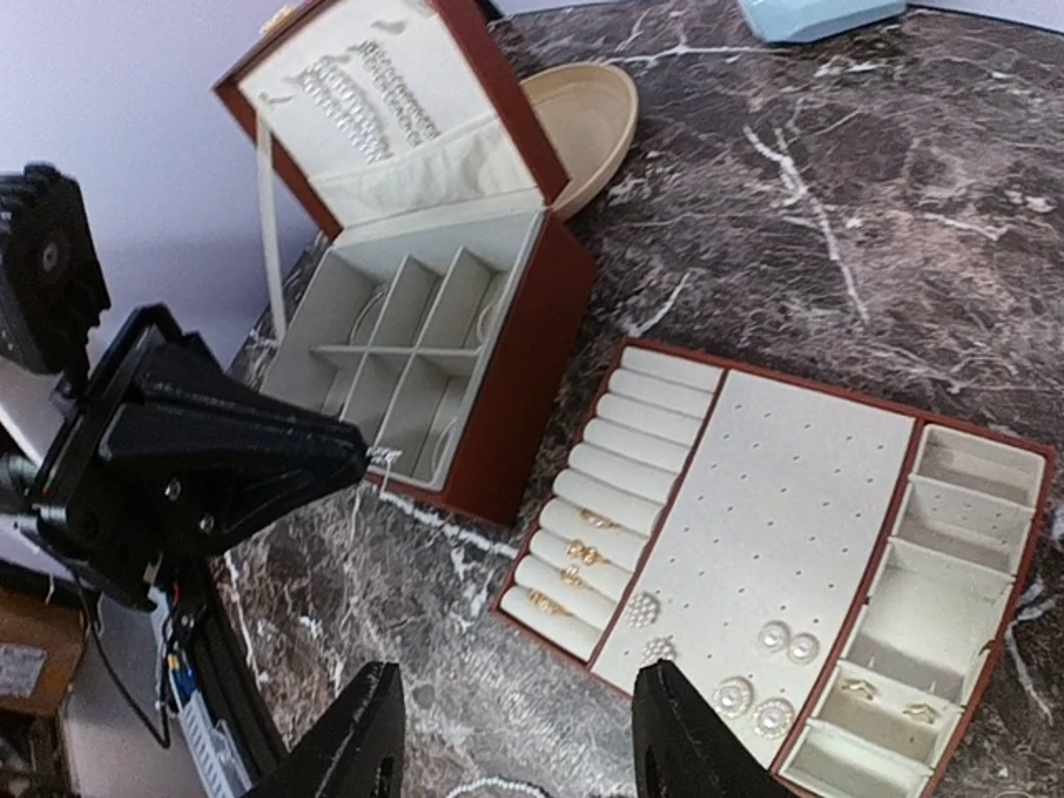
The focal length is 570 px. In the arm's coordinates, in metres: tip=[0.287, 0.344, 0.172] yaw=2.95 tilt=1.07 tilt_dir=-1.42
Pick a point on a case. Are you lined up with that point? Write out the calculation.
Case: pixel (429, 336)
Going straight down, the gripper lands at: (725, 683)
Gap right in the image ≈ -0.148 m
Gap up in the image ≈ 0.216 m
Image right, in the arm's axes = (cos(yaw), sin(yaw)) = (cos(2.95), sin(2.95)) = (-0.982, 0.190)
Image up, in the arm's axes = (-sin(yaw), cos(yaw)) = (-0.190, -0.982)
Move = gap right × image right + gap up × image up = -0.148 × (-0.982, 0.190) + 0.216 × (-0.190, -0.982) = (0.104, -0.240) m
Goal = tip + move = (0.287, 0.344) + (0.104, -0.240) = (0.391, 0.104) m
Distance to move = √(0.104² + (-0.240)²) = 0.262 m
Lined up (within 0.02 m)? 0.262 ≥ 0.02, so no
